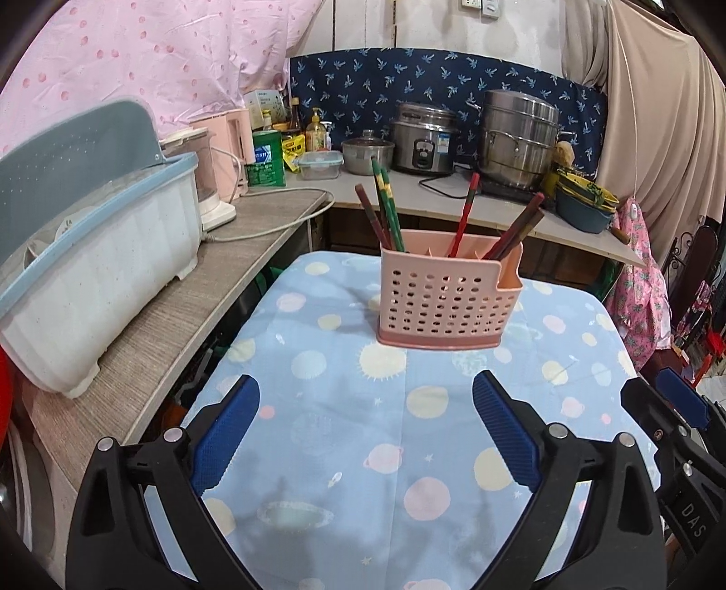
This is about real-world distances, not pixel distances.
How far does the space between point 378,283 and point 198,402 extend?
348 millimetres

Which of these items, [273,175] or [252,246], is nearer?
[252,246]

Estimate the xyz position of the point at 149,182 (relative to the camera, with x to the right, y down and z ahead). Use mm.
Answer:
(-261, -136, 246)

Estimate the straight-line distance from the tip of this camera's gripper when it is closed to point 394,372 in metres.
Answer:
0.23

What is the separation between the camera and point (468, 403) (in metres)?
0.30

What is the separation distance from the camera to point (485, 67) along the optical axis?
30.59 inches

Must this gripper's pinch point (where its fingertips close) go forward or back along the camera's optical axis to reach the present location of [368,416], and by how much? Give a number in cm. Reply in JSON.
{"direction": "forward", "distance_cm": 16.7}

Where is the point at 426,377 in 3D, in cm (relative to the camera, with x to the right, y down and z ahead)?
(8.0, 10.6, 33.8)

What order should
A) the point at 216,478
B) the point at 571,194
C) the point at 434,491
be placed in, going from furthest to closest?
the point at 571,194
the point at 434,491
the point at 216,478

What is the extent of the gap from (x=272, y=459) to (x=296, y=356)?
0.15 meters

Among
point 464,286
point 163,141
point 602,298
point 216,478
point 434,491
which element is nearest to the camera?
point 216,478

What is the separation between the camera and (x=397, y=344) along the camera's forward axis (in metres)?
0.38

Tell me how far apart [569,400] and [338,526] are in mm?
330

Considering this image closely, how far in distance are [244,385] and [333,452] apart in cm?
20.9

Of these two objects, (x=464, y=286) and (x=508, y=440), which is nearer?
(x=508, y=440)

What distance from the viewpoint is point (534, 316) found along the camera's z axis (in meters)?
0.42

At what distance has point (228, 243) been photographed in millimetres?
479

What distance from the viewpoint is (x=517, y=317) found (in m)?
0.42

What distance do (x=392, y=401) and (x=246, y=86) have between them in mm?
1157

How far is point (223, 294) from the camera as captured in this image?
36.4 cm

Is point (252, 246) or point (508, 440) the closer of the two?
point (508, 440)

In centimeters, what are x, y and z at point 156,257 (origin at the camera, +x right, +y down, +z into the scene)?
(-28.2, -5.1, 30.2)

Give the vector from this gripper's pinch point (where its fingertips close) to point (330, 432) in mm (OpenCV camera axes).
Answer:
(-37, 118, 150)

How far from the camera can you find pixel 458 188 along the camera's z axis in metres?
0.84

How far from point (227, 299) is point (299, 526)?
0.30 metres

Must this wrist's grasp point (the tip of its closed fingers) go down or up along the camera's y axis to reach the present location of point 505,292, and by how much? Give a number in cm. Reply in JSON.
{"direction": "up", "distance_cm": 3.7}

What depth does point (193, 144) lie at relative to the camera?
438 millimetres
